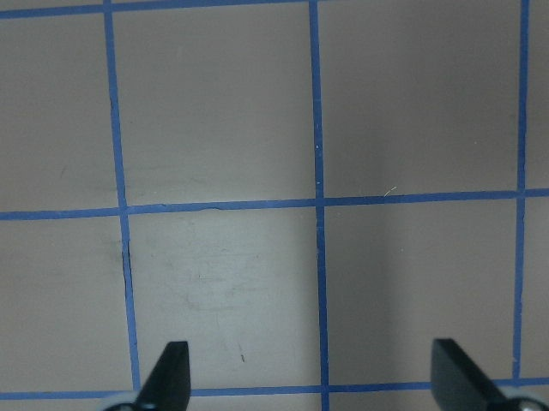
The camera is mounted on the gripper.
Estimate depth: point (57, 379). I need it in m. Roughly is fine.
Around 0.51 m.
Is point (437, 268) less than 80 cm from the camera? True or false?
True.
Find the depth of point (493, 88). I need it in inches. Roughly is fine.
Maybe 18 in.
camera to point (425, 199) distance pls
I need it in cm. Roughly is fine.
Depth: 48 cm.
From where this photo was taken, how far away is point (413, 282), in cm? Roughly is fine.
Roughly 49 cm from the viewpoint.
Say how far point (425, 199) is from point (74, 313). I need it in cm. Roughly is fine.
That's roughly 46 cm.
